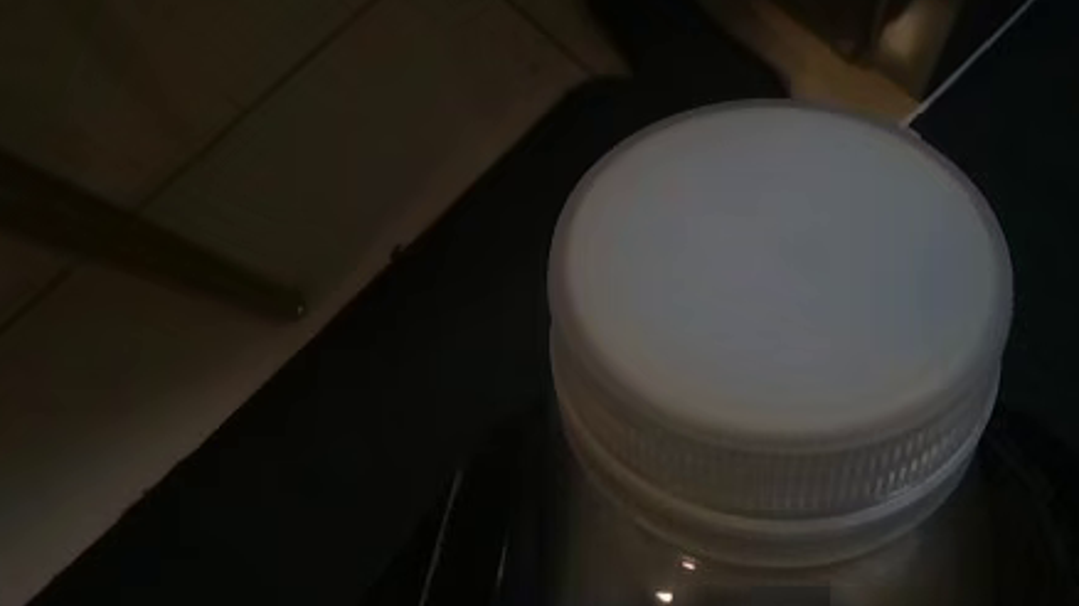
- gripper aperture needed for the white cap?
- About 1.4 inches.
